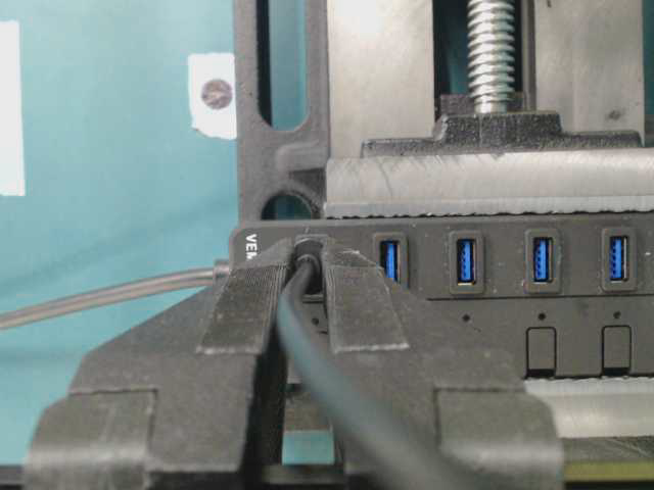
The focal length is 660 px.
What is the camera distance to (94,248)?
240 millimetres

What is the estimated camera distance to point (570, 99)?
20.5 centimetres

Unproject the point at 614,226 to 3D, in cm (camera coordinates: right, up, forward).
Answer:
(7.9, 0.8, 18.1)

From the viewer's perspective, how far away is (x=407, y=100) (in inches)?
8.13

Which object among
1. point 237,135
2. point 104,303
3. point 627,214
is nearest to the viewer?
point 627,214

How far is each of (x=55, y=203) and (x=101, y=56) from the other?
55 millimetres

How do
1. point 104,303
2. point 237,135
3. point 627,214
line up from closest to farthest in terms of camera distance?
point 627,214 < point 104,303 < point 237,135

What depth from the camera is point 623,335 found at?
0.597 feet

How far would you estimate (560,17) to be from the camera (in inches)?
8.05

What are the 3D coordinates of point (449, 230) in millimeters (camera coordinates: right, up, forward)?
(34, 7, 181)

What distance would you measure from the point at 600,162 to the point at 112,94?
16.4cm

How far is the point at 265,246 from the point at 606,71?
0.119 meters

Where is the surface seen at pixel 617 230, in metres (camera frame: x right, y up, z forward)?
(0.080, 0.006, 0.180)

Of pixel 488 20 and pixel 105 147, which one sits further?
pixel 105 147

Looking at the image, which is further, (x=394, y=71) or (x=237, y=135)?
(x=237, y=135)

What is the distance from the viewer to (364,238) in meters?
0.181

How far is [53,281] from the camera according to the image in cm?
24.1

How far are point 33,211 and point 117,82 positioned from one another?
0.183 ft

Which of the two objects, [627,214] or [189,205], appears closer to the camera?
[627,214]

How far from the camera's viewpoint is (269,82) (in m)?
0.235

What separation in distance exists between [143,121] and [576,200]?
0.149 m

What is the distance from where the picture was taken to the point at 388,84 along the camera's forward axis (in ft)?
0.677

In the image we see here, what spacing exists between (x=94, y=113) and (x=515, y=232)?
153 mm
